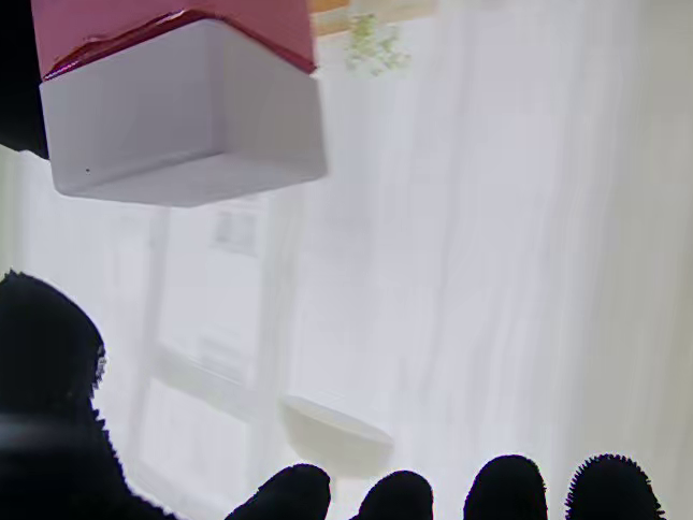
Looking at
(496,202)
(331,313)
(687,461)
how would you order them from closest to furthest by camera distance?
(687,461)
(496,202)
(331,313)

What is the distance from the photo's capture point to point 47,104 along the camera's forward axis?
153 mm

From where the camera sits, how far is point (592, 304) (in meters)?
0.422

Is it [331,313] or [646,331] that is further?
[331,313]

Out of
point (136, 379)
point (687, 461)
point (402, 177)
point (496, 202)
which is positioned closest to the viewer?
point (687, 461)

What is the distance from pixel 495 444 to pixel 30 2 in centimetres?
42.7

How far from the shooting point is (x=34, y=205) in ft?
2.880

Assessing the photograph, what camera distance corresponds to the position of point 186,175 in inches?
5.84

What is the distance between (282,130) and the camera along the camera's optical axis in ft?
0.506

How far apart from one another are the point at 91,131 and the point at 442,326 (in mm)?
383

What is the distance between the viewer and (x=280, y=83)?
0.156 meters

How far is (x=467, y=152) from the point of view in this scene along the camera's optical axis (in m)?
0.478

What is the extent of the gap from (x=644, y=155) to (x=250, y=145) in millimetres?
345

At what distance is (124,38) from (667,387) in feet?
1.295

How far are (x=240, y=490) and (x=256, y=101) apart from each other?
581 mm

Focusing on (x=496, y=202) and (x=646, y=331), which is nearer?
(x=646, y=331)

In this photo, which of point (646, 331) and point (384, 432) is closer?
point (646, 331)

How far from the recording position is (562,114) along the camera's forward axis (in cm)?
43.6

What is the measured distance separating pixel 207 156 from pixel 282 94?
3.1 cm

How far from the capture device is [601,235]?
0.418 m

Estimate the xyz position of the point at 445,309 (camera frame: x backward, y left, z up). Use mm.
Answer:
(-490, -82, -42)

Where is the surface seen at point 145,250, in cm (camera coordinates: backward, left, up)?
(-74.3, 25.6, 1.1)

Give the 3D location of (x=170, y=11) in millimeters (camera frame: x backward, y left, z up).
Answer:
(-136, 40, 56)
